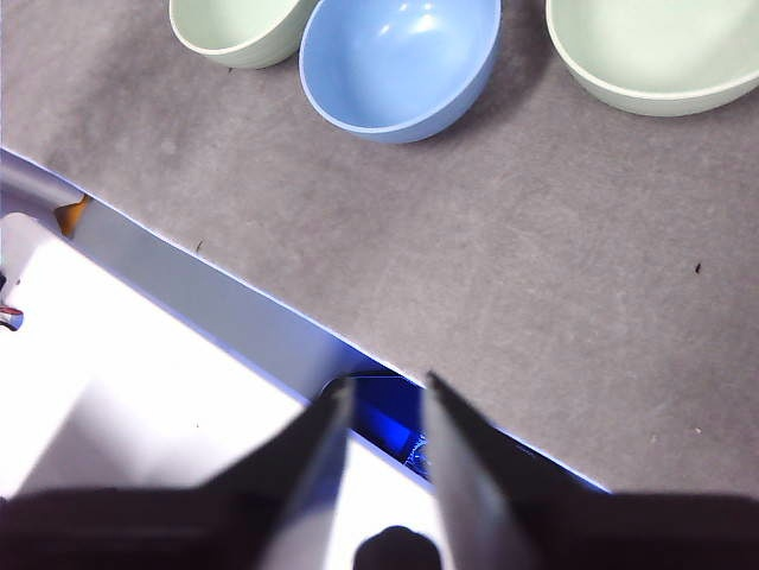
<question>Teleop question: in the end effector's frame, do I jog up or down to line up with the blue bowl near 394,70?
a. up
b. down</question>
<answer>a</answer>
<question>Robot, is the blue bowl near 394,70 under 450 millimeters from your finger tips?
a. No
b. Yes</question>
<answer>b</answer>
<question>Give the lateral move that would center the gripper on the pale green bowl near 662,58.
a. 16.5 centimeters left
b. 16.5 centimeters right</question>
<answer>b</answer>
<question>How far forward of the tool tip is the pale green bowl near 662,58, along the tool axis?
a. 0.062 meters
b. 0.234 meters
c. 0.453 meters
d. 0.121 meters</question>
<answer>b</answer>
